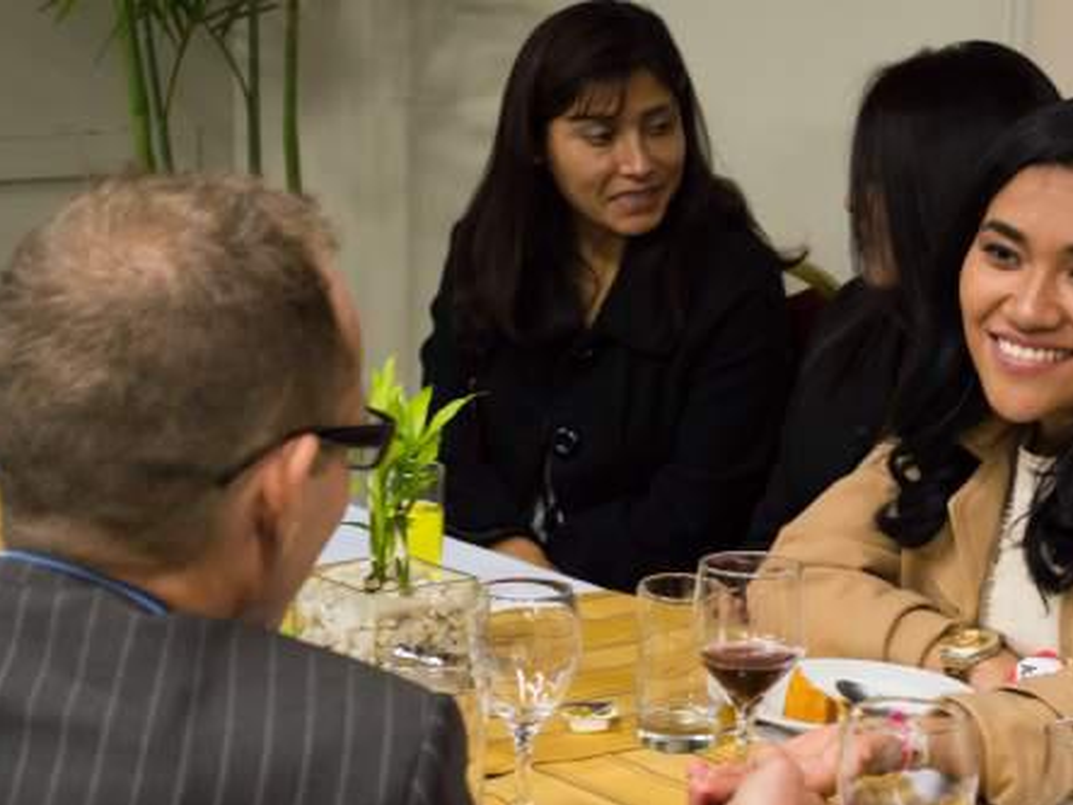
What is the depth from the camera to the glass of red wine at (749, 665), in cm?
225.6
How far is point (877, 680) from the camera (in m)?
2.412
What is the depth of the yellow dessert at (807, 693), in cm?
236.2
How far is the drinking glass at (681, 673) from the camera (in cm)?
235.7
